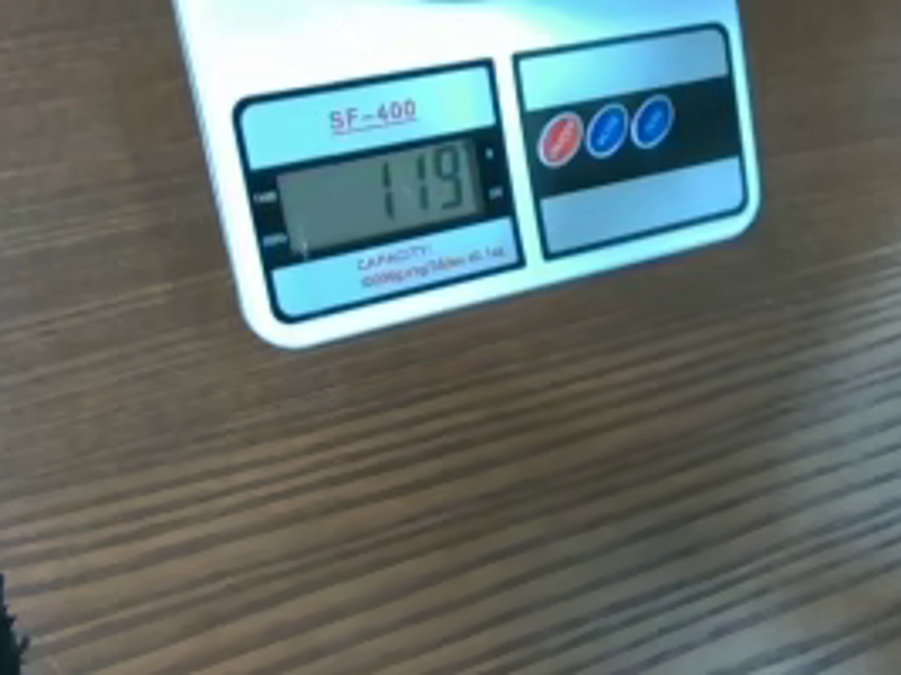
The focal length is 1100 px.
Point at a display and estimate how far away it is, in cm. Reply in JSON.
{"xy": [410, 190], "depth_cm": 27.6}
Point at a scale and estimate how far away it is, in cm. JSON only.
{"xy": [477, 116], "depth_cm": 28.2}
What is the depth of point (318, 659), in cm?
28.4
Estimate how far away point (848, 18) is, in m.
0.356
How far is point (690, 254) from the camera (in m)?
0.330
